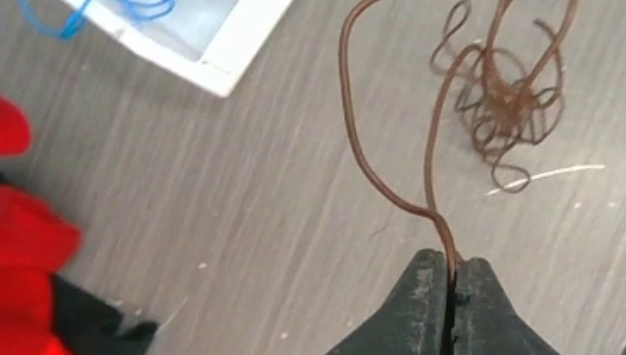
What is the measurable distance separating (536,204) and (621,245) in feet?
0.21

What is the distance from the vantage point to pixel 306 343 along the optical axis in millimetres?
514

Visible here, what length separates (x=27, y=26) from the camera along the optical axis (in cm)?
54.4

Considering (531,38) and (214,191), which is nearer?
(531,38)

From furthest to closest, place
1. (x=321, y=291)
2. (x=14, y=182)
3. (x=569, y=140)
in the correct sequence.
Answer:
(x=14, y=182) > (x=321, y=291) > (x=569, y=140)

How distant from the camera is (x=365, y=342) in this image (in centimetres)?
9.5

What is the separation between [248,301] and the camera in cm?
52.2

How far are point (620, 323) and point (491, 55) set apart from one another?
0.20 metres

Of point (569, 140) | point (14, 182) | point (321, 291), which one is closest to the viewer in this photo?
point (569, 140)

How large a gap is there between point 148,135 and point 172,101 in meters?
0.03

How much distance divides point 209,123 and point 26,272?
146 millimetres

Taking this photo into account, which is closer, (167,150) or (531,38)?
(531,38)

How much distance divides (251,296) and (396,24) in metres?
0.21

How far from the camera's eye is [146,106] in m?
0.53

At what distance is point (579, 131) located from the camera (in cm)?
46.8

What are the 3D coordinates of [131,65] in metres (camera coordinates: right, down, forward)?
(-0.120, -0.076, 0.530)

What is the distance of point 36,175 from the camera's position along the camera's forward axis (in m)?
0.55

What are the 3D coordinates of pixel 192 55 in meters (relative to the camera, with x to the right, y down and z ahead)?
(-0.073, -0.077, 0.482)

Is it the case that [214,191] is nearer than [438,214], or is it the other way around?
[438,214]

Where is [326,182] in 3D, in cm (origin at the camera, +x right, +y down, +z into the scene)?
(1.1, 0.3, 50.6)

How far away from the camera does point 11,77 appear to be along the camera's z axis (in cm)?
54.9

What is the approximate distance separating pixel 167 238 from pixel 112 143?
0.245 feet

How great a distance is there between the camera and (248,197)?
518 mm
